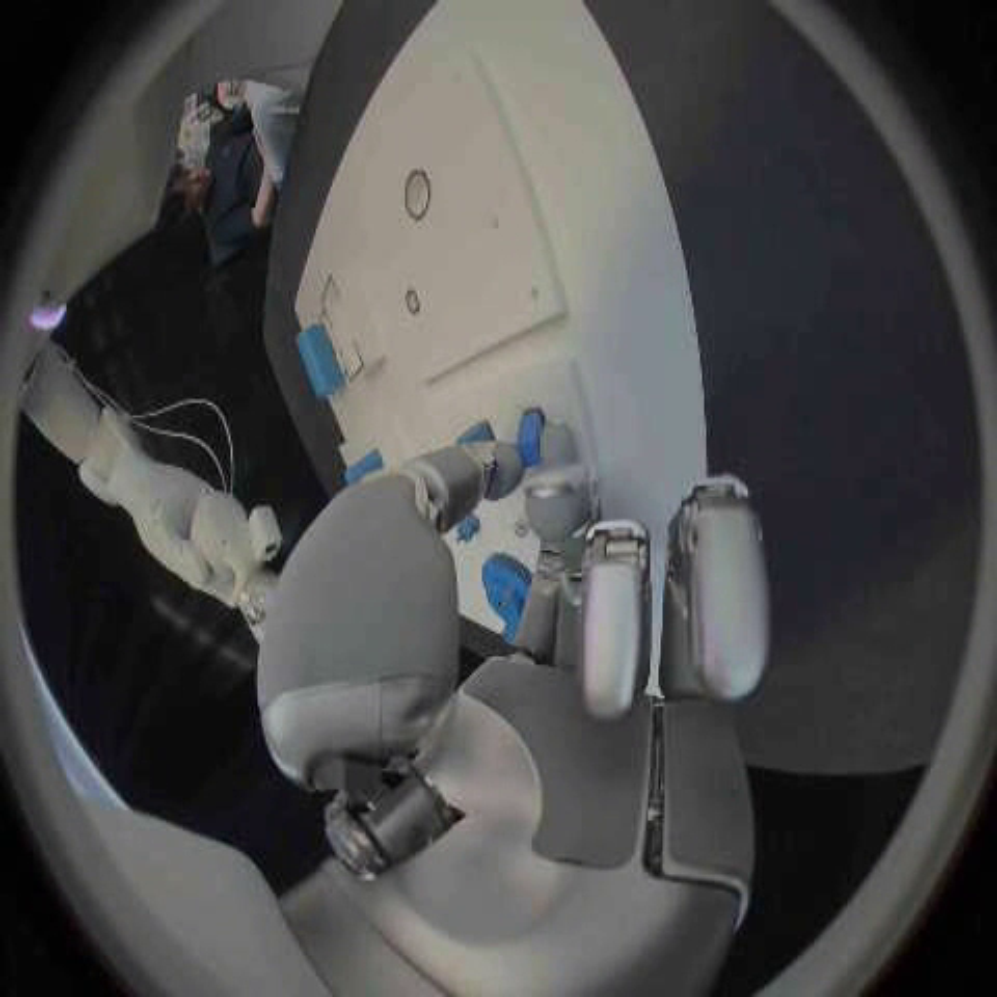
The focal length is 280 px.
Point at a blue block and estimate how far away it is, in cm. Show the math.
Location: (320, 362)
Opposite edges: (307, 326), (332, 393)
Size in the image = √((332 - 307)² + (393 - 326)²) = 72 px
Physical size ≈ 6.5 cm
Distance = focal length · physical size / size in the image = 280 · 6.5 / 72 = 25.3 cm
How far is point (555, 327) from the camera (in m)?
0.118
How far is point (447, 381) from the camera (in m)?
0.173
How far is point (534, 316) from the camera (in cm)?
11.5
